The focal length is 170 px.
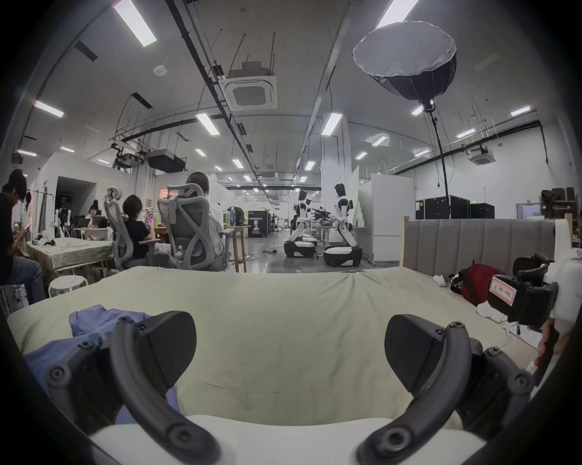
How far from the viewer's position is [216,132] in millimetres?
4061

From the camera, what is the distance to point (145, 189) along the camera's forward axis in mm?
5347

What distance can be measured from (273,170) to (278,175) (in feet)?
1.203

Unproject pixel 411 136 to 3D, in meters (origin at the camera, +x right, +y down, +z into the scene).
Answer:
(5.325, -4.330, 5.689)

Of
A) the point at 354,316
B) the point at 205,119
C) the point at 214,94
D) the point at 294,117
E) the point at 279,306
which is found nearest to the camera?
the point at 354,316

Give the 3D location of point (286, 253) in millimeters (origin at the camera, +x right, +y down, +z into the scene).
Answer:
(-116, 468, 3893)

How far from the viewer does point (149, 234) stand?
1305 millimetres

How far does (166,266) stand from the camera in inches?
53.91

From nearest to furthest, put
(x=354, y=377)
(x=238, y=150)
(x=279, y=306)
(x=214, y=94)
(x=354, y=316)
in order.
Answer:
(x=354, y=377) < (x=354, y=316) < (x=279, y=306) < (x=214, y=94) < (x=238, y=150)

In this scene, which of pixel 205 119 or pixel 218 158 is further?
pixel 218 158

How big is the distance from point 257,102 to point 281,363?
390.7cm

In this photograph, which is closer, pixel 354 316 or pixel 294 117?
pixel 354 316

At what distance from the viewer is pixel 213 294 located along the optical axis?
67.6 cm

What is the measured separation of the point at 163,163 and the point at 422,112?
9945 millimetres

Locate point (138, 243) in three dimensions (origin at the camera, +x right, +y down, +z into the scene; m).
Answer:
(-1.377, 0.093, 1.156)

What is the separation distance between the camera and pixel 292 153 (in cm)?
757.7

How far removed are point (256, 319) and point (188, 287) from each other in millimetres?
437

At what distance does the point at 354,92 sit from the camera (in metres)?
3.960

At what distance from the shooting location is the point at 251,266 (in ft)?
10.004

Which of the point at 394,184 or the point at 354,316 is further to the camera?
the point at 394,184

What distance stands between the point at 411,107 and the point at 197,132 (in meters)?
8.062

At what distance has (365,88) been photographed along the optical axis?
3.695 m

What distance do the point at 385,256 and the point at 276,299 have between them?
9.954 feet
